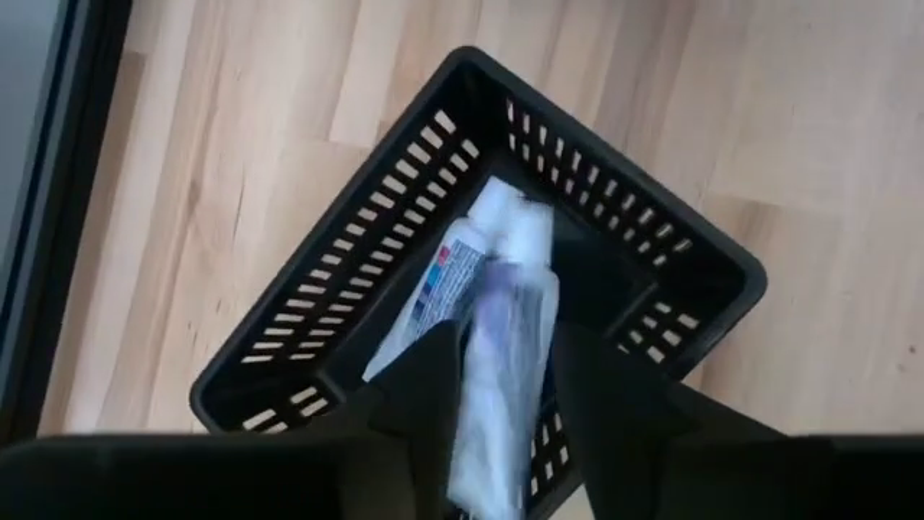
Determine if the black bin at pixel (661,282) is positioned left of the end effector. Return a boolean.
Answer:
false
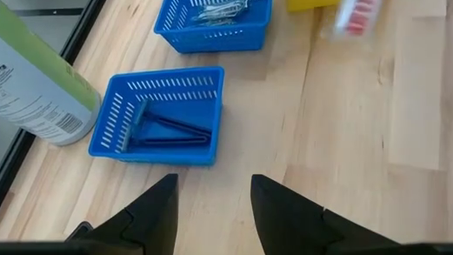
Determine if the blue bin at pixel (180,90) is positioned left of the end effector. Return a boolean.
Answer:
true
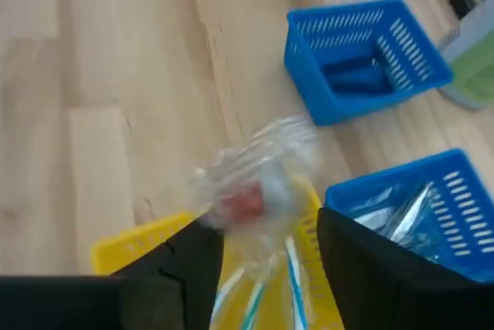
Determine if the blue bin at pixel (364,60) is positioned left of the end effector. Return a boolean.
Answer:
false
